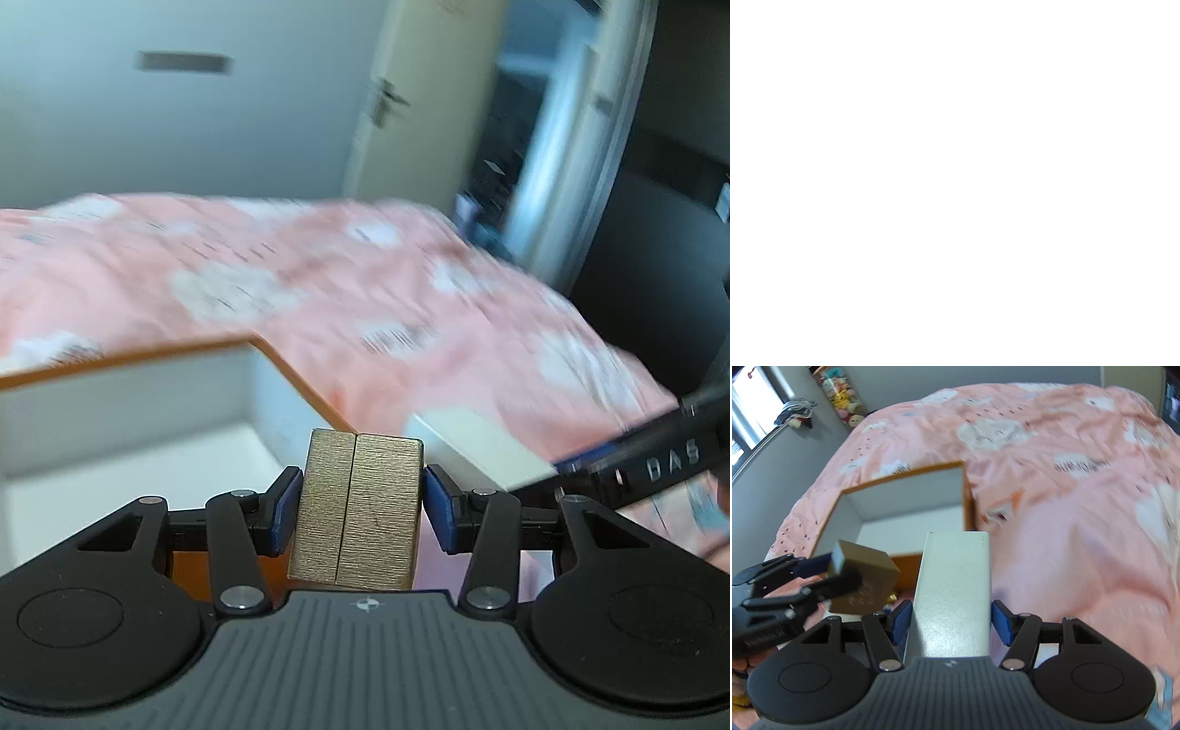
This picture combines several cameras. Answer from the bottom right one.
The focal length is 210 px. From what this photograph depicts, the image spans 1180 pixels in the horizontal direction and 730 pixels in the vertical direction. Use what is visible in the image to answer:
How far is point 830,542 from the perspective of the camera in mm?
386

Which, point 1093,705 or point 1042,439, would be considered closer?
point 1093,705

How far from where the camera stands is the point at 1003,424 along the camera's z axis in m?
0.533

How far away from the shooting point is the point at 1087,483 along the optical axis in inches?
12.43

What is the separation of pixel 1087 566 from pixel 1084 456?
0.373 meters

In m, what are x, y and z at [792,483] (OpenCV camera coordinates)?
(-1.301, -0.577, 1.265)

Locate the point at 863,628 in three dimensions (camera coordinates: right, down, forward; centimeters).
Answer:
(-3.7, 3.1, 7.9)

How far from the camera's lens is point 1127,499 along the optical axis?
0.653ft

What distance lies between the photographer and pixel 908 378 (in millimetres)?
1384

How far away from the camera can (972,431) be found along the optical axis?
1.784 feet

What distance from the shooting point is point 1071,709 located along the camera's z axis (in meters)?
0.035

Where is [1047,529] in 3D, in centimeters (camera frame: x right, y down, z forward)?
(11.6, -3.0, 23.5)

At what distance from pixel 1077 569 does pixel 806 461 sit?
2.005m

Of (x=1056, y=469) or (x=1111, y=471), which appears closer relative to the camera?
(x=1111, y=471)

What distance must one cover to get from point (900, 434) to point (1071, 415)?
23.36 inches

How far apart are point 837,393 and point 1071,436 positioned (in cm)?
206.0

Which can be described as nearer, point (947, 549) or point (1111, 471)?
point (947, 549)

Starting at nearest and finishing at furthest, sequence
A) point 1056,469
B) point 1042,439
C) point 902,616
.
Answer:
point 902,616
point 1056,469
point 1042,439

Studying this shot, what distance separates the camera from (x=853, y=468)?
68.6 centimetres

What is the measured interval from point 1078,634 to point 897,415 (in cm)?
117.0

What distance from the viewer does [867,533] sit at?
0.489 metres

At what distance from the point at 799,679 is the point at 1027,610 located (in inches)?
8.09

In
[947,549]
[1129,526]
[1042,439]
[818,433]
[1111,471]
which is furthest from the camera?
[818,433]
